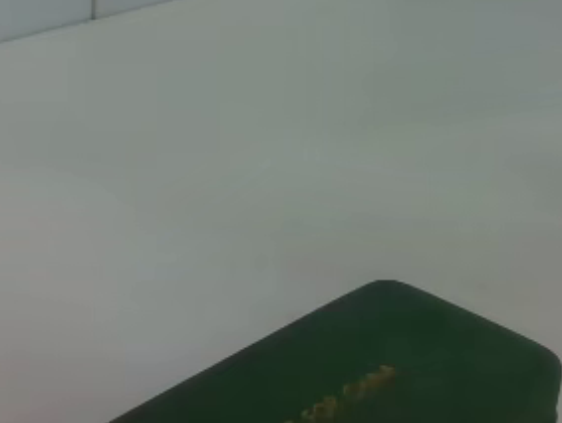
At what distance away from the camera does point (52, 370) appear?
1.187 ft

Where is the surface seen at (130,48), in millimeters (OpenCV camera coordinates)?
(-81, -88, 646)

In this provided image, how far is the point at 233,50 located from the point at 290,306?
0.281m

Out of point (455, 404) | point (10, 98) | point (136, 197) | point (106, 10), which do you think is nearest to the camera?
point (455, 404)

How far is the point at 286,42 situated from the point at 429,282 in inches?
11.21

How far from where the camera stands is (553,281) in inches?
17.74

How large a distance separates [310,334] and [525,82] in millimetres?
363

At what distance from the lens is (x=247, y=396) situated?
1.032 feet

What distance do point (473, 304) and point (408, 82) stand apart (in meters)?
0.241

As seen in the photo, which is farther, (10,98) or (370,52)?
(370,52)

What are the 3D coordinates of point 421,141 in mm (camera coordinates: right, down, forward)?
(66, -33, 568)

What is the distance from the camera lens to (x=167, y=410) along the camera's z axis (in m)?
0.305

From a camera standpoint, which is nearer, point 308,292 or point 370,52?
point 308,292

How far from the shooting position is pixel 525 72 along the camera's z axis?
2.248ft

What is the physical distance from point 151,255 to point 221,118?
5.74 inches

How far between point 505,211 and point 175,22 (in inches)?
10.58

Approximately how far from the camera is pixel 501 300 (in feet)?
1.422

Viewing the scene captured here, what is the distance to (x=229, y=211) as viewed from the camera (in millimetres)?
474

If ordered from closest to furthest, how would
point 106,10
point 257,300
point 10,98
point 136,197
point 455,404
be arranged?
1. point 455,404
2. point 257,300
3. point 136,197
4. point 10,98
5. point 106,10

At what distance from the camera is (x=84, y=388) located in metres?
0.355

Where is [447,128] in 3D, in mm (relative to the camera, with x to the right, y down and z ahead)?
(81, -41, 589)

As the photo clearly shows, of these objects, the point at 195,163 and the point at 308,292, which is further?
the point at 195,163

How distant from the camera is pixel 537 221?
498 mm
